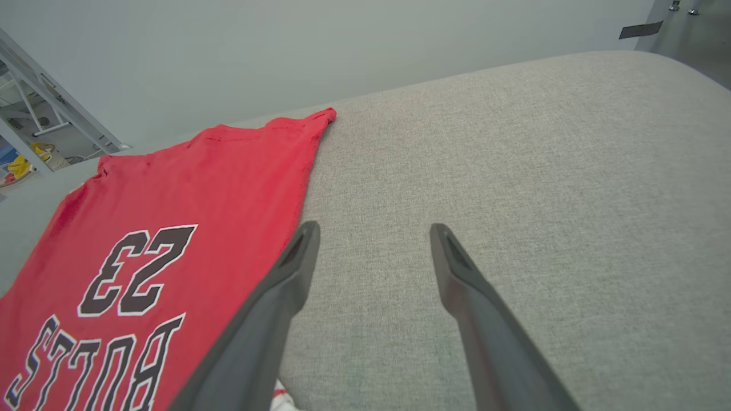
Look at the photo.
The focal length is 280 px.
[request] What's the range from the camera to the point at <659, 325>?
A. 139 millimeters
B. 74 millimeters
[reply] A
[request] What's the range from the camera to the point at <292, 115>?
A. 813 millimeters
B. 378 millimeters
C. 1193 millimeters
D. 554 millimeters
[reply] B
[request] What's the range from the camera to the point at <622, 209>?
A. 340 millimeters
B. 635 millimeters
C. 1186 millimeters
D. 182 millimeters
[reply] D
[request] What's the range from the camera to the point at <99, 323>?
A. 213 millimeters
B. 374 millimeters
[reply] A
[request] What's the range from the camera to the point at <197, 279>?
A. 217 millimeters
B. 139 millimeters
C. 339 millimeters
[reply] A
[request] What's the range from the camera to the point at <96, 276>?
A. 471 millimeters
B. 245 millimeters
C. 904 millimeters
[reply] B
